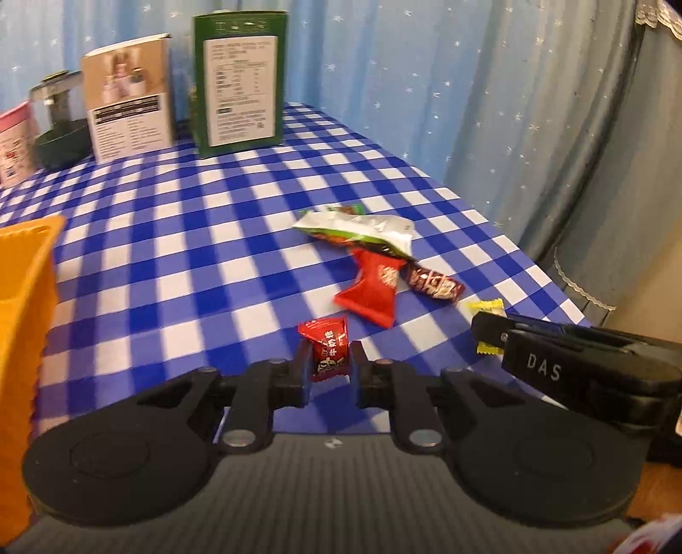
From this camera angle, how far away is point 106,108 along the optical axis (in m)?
0.345

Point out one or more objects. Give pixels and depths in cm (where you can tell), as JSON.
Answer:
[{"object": "dark red bar", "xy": [433, 283], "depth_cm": 25.0}, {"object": "pink container", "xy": [15, 141]}, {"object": "counter", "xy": [179, 255], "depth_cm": 26.3}, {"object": "larger red packet", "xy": [373, 287], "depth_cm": 23.3}, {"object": "tan box", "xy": [127, 98], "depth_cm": 35.2}, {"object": "tall green box", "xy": [239, 81], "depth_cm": 35.4}]

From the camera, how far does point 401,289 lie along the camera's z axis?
26.1 cm

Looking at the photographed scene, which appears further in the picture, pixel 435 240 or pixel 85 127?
pixel 85 127

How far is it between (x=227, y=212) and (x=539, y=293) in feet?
1.087

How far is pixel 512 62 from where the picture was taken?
64.3cm

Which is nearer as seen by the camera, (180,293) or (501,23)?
(180,293)

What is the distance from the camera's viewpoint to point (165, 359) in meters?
0.190

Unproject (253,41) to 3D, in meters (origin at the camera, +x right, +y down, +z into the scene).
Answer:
(-0.101, -0.293, 0.324)

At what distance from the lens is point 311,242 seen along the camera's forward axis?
0.293 metres

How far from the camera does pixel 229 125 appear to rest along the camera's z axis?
390 millimetres

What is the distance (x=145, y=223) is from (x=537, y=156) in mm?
1071

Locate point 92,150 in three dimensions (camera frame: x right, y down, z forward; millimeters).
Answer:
(-430, -214, 421)

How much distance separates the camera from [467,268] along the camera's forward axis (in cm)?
29.2

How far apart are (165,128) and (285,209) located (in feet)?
0.898

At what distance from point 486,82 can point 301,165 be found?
69.9 centimetres

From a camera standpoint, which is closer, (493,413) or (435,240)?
(493,413)

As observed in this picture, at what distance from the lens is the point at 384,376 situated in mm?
101
